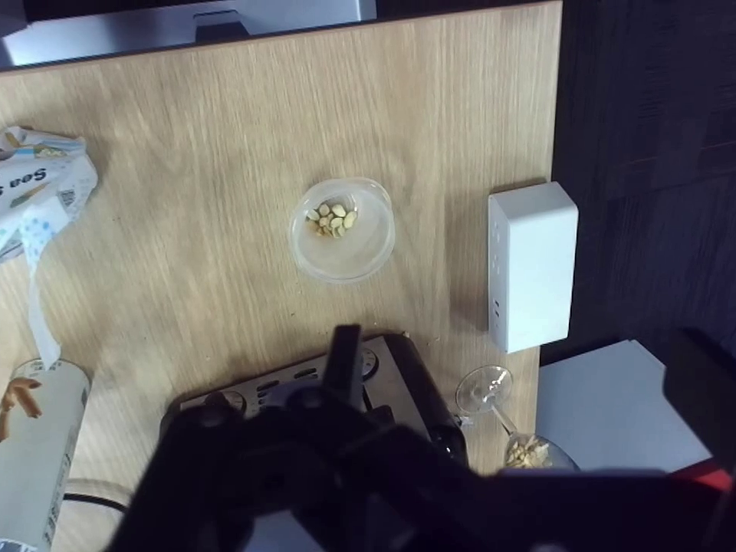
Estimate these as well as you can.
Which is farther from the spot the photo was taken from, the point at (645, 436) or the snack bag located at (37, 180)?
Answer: The point at (645, 436)
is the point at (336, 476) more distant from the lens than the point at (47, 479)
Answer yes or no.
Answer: No
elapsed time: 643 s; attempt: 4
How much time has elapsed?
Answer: 643 s
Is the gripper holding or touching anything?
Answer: It doesn't appear to be holding anything, though whether it touches the appliance below it is unclear.
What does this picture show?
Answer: A wooden table seen from above, with a clear round container holding some nuts or beans, a white box-shaped object, a snack bag, a cylindrical can, a toaster-like appliance and a stemmed glass, with dark gripper parts in the foreground.
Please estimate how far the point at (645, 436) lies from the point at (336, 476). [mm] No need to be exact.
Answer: 1706 millimeters
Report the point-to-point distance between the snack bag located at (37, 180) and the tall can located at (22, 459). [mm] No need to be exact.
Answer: 218 millimeters
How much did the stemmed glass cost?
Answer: The photo can't tell that.
